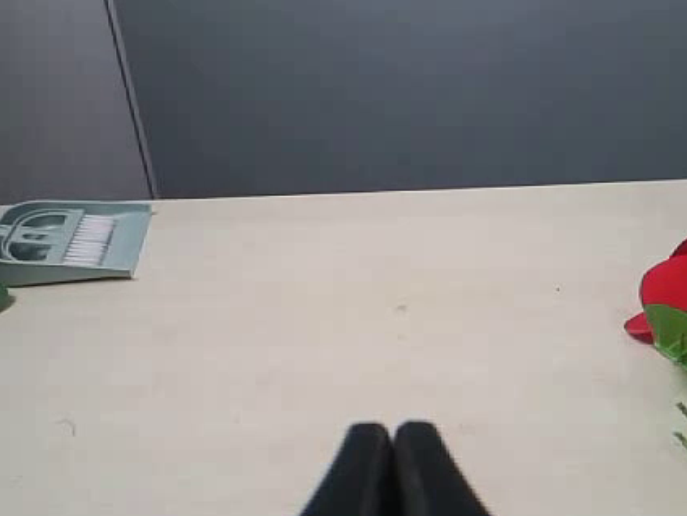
Question: which way to nudge the arm for the red flower @ (686,279), left or right
Answer: right

